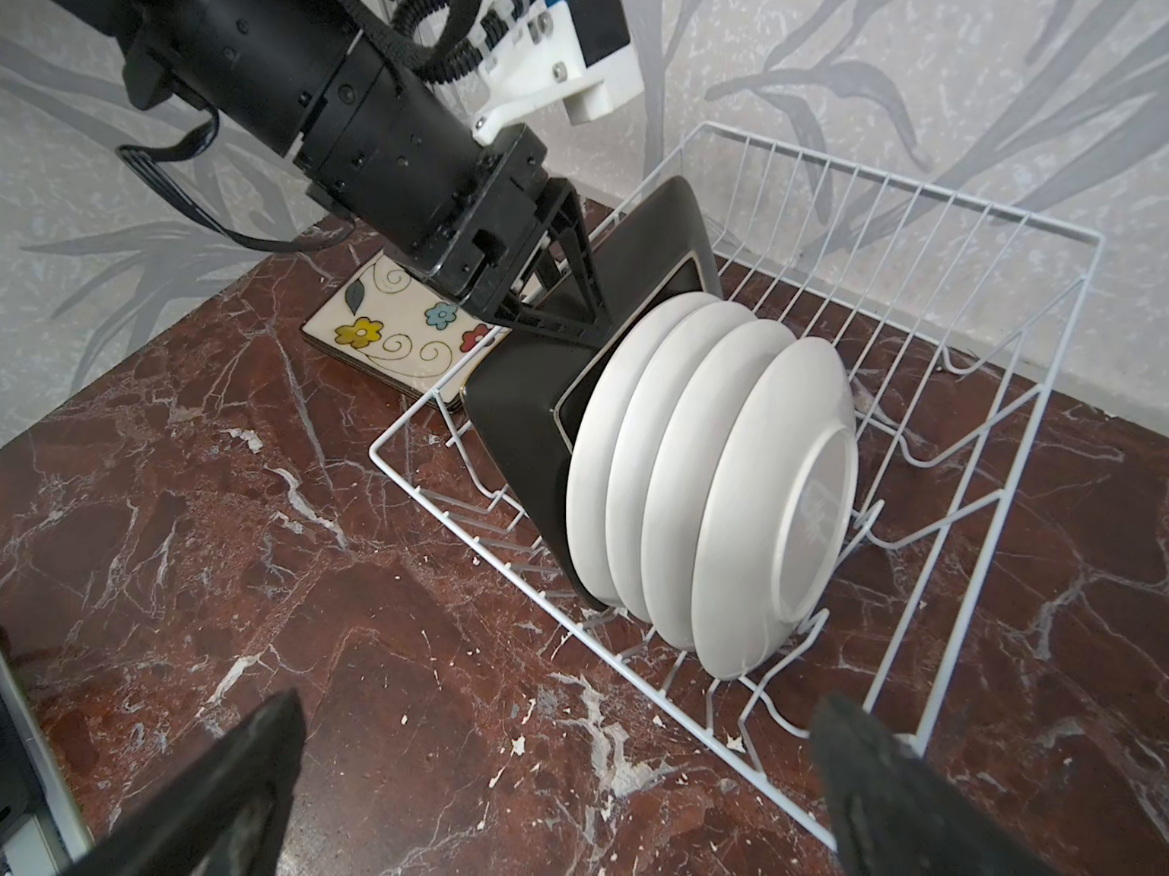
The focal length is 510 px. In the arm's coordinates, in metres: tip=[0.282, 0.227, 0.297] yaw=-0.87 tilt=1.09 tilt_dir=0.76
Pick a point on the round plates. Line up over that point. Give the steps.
Round plates: pixel (702, 474)
Where the gripper would land: (595, 788)
Error right in the picture ≈ 0.066 m
Error up in the picture ≈ 0.113 m
Picture right, in the arm's axes = (cos(yaw), sin(yaw)) = (cos(-0.87), sin(-0.87)) = (0.645, -0.764)
Picture up, in the arm's axes = (-sin(yaw), cos(yaw)) = (0.764, 0.645)
Move = error right × picture right + error up × picture up = 0.066 × (0.645, -0.764) + 0.113 × (0.764, 0.645) = (0.129, 0.022) m
Target = tip + move = (0.282, 0.227) + (0.129, 0.022) = (0.411, 0.249) m
Distance to move = √(0.129² + 0.022²) = 0.131 m
Lined up already (within 0.02 m)? 0.131 ≥ 0.02, so no
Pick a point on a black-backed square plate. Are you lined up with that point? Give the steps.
Black-backed square plate: pixel (518, 414)
Where the gripper would land: (595, 788)
Error right in the picture ≈ -0.024 m
Error up in the picture ≈ 0.138 m
Picture right, in the arm's axes = (cos(yaw), sin(yaw)) = (cos(-0.87), sin(-0.87)) = (0.645, -0.764)
Picture up, in the arm's axes = (-sin(yaw), cos(yaw)) = (0.764, 0.645)
Move = error right × picture right + error up × picture up = -0.024 × (0.645, -0.764) + 0.138 × (0.764, 0.645) = (0.090, 0.107) m
Target = tip + move = (0.282, 0.227) + (0.090, 0.107) = (0.372, 0.334) m
Distance to move = √(0.090² + 0.107²) = 0.140 m
Lined up (within 0.02 m)? 0.140 ≥ 0.02, so no
